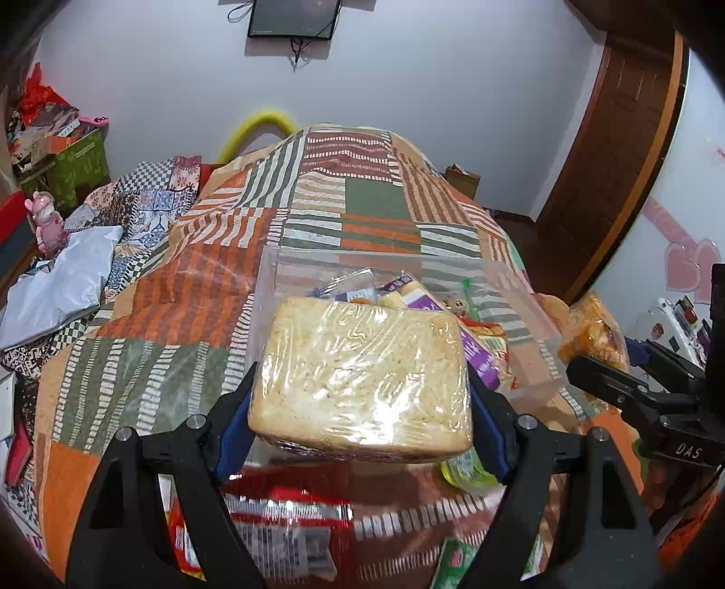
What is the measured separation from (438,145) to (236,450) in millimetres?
1777

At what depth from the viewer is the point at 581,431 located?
0.198m

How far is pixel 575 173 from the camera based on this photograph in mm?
1508

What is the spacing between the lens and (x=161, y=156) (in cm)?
109.0

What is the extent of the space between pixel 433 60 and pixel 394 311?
5.326 feet

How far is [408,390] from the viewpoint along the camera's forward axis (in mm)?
85

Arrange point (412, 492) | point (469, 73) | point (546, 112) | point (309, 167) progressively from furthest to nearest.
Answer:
1. point (546, 112)
2. point (469, 73)
3. point (309, 167)
4. point (412, 492)

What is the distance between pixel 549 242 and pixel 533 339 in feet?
6.777

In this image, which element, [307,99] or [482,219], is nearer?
[482,219]

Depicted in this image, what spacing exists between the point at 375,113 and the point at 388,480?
1.564 meters

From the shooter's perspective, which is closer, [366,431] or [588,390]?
[366,431]

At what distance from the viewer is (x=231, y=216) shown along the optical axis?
0.354 m

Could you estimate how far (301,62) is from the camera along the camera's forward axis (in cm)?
97.9

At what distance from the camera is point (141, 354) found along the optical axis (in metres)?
0.188

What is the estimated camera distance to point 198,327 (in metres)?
0.228

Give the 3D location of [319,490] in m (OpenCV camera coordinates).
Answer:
(-0.026, 0.118, 0.134)

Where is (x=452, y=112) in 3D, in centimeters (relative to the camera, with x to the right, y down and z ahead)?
(52.2, -105.8, 133.1)

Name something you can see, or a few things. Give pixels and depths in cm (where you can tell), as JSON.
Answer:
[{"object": "plastic-wrapped pale yellow cake block", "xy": [363, 372], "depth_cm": 8.7}, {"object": "red snack packet", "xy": [272, 530]}, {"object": "wooden door", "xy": [612, 150]}, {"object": "green packet", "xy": [458, 562]}, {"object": "snack bag", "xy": [589, 331], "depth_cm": 11.9}, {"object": "clear plastic bin", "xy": [317, 267]}]
